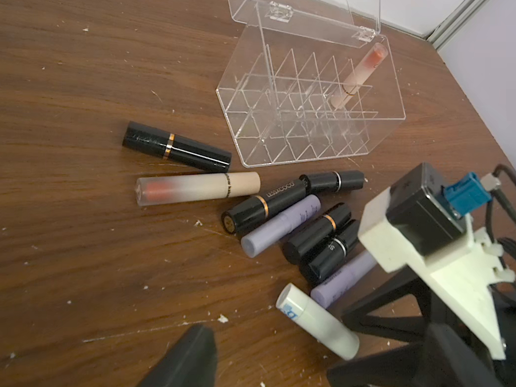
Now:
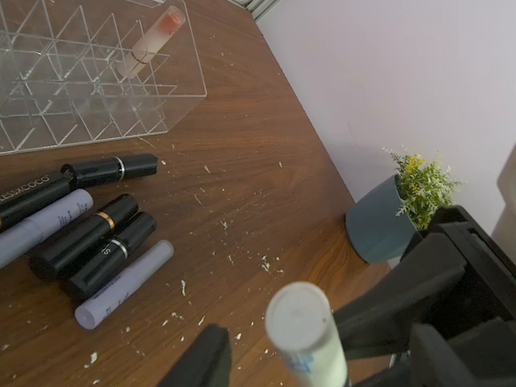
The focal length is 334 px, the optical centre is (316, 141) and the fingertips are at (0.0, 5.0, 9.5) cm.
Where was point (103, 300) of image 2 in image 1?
[330, 287]
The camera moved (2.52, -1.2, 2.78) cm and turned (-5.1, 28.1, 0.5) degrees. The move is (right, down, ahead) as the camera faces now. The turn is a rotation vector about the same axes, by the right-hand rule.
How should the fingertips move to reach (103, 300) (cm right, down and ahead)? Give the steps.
Match in image 1: (330, 287)
Lens distortion: small
Without the rotation = (330, 287) rotated by (5.1, -28.1, -0.5) degrees = (159, 266)
Disparity in x = 159 - 103 = 56 px
Pixels from centre = 159 - 316 = -157 px
Depth = (focal length * move right - pixels from centre * move ahead) / disparity = (334 * 2.52 - (-157) * 2.78) / 56 = (841.68 - (-436.46)) / 56 = 1278.14 / 56 = 22.8 cm
Right of the camera ≈ -14.5 cm
Down from the camera ≈ 10.1 cm
Offset = (right, down, depth) - fingertips = (-14.5, 10.1, 22.8) - (0.0, 5.0, 9.5) = (-14.5, 5.1, 13.3) cm
If I closed now, would that point be between the fingertips? no
